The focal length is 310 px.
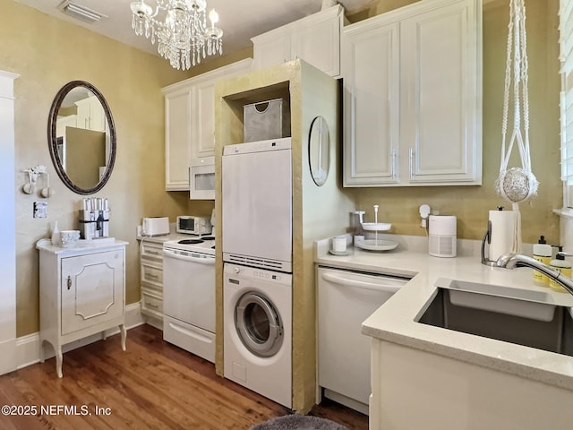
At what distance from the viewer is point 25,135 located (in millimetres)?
2533

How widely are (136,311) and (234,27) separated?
9.78 feet

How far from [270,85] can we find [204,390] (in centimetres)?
212

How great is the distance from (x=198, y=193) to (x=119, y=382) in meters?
1.69

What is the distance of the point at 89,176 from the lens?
295 cm

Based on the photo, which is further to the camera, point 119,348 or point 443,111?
point 119,348

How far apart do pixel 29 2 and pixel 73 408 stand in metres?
3.05

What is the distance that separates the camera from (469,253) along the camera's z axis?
2092 mm

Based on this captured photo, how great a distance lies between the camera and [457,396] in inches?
32.3

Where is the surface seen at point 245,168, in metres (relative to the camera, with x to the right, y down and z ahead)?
(-0.28, -0.32, 2.14)

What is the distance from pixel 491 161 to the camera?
6.57 feet

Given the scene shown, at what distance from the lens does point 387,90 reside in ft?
6.87

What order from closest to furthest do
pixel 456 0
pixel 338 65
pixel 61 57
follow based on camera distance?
pixel 456 0 → pixel 338 65 → pixel 61 57

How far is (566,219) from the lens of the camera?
1.58 m

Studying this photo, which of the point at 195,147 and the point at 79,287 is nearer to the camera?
the point at 79,287

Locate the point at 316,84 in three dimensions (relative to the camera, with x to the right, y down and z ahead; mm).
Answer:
(194, -843, 2027)

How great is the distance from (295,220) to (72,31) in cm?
274

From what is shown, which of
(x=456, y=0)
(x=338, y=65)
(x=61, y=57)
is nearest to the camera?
(x=456, y=0)

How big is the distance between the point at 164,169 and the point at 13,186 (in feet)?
4.57

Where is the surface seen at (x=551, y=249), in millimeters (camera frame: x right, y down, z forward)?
(1188, 155, 1406)

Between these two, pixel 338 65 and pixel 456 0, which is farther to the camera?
pixel 338 65

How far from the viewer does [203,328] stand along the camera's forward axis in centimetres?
253

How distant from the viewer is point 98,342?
290 cm
